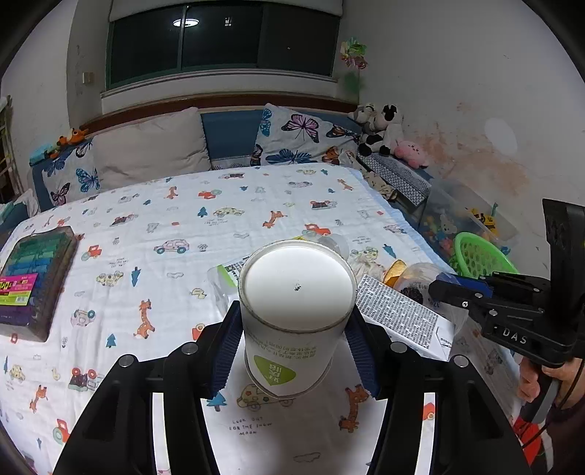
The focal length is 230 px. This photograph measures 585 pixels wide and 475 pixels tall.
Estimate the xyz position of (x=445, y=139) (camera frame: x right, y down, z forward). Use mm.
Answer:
(828, -591, 901)

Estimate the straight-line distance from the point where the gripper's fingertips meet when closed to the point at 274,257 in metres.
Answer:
0.039

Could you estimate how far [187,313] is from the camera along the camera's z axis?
0.218 meters

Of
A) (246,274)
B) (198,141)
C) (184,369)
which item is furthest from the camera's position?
(198,141)

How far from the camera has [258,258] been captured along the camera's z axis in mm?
107

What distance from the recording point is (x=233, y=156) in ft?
3.630

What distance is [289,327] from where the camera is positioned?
0.270 feet

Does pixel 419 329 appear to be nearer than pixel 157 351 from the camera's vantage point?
Yes

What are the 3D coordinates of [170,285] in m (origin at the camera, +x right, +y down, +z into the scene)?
(-0.146, 0.045, 0.242)

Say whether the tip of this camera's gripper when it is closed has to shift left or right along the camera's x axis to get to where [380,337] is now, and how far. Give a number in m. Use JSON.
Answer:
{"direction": "right", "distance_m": 0.037}

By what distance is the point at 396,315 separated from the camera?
168 millimetres

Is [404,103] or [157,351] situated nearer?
[157,351]

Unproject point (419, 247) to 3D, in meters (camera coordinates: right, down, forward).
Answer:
(0.221, -0.001, 0.346)

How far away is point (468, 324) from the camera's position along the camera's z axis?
0.232m

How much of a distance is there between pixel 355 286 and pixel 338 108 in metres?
1.732

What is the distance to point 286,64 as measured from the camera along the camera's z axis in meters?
1.493

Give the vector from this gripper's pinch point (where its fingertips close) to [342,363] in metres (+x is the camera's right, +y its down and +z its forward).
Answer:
(0.049, 0.078, 0.066)

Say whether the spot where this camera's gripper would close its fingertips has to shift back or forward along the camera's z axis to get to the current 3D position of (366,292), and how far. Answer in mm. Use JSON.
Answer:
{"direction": "forward", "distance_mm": 53}

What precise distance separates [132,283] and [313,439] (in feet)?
0.881

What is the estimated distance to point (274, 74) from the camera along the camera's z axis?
145.2 centimetres

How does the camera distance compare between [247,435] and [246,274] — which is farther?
[247,435]

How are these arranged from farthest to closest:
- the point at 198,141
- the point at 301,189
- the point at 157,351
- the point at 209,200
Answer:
the point at 198,141
the point at 301,189
the point at 209,200
the point at 157,351

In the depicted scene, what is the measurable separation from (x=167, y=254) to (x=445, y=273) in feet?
1.100

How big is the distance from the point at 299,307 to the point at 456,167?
1.251 metres

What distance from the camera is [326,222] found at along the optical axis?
0.369 metres

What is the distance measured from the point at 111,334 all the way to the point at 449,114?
1462 mm

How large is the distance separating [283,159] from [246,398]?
3.572 ft
